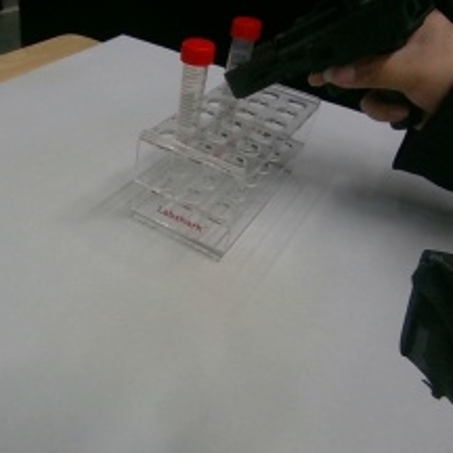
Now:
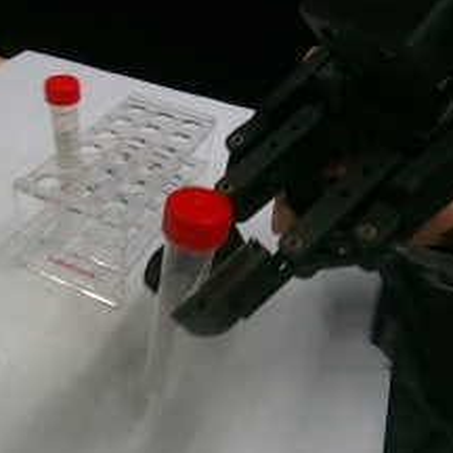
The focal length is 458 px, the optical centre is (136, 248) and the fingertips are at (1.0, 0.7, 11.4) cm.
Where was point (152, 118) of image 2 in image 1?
[259, 95]
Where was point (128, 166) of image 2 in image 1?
[241, 132]
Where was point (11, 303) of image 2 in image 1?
[116, 249]
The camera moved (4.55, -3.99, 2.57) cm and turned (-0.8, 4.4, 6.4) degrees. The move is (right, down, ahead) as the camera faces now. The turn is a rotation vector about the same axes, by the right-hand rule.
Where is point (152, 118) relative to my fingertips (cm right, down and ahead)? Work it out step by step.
Match in image 1: (259, 95)
Lens distortion: small
Corrected for the turn = (259, 95) rotated by (0.8, -4.4, -6.4) degrees = (205, 80)
Shift in x = 205 - 152 = 53 px
Pixels from centre = 205 - 136 = 69 px
Depth = (focal length × move right - pixels from centre × move ahead) / shift = (458 × 4.55 - 69 × 2.57) / 53 = (2083.9 - 177.33) / 53 = 1906.57 / 53 = 36.0 cm
Right of the camera = (x - centre x) × depth / focal length = (152 - 136) × 36.0 / 458 = 1.3 cm
Down from the camera = (y - centre y) × depth / focal length = (118 - 248) × 36.0 / 458 = -10.2 cm
Offset = (right, down, depth) - fingertips = (1.3, -10.2, 36.0) - (1.0, 0.7, 11.4) = (0.3, -10.9, 24.6) cm
Is that point where the fingertips would close? no
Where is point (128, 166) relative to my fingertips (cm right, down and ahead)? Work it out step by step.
Match in image 1: (241, 132)
Lens distortion: small
Corrected for the turn = (241, 132) rotated by (0.8, -4.4, -6.4) degrees = (191, 118)
Shift in x = 191 - 128 = 63 px
Pixels from centre = 191 - 136 = 55 px
Depth = (focal length × move right - pixels from centre × move ahead) / shift = (458 × 4.55 - 55 × 2.57) / 63 = (2083.9 - 141.35) / 63 = 1942.55 / 63 = 30.8 cm
Right of the camera = (x - centre x) × depth / focal length = (128 - 136) × 30.8 / 458 = -0.5 cm
Down from the camera = (y - centre y) × depth / focal length = (166 - 248) × 30.8 / 458 = -5.5 cm
Offset = (right, down, depth) - fingertips = (-0.5, -5.5, 30.8) - (1.0, 0.7, 11.4) = (-1.5, -6.2, 19.4) cm
Is that point where the fingertips would close? no
